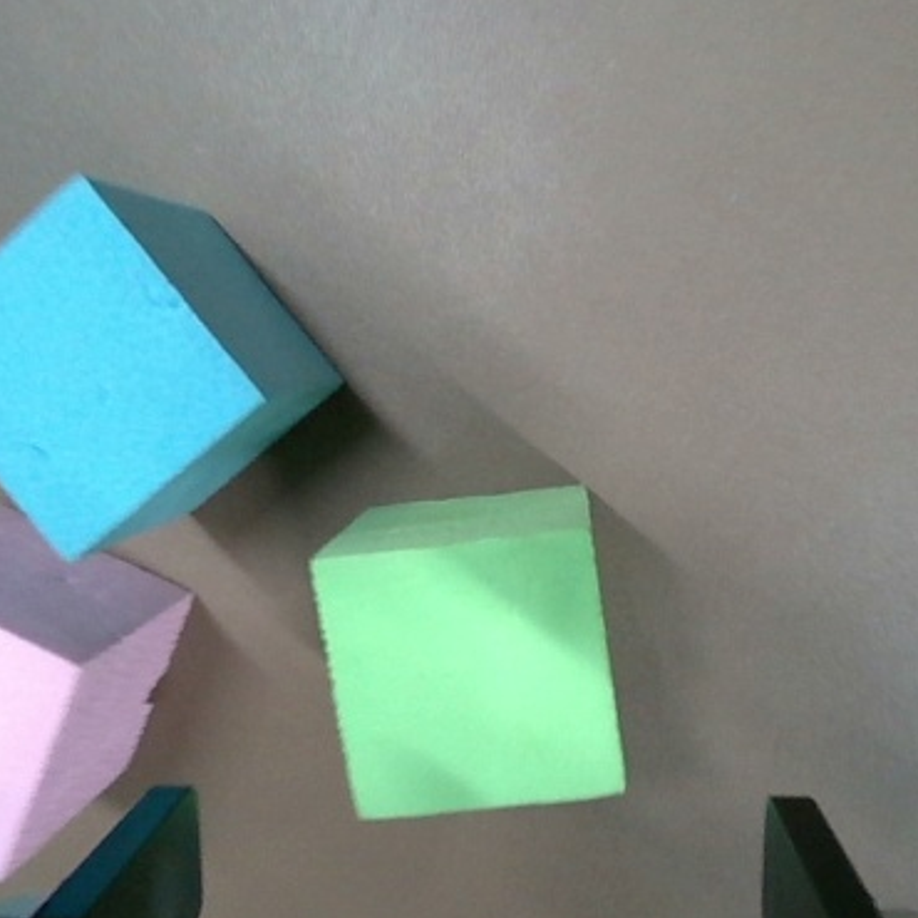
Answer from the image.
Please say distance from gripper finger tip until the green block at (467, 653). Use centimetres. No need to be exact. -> I'd put it at 5 centimetres.
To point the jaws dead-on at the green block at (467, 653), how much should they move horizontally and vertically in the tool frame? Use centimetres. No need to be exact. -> Go 1 centimetre left and 2 centimetres up.
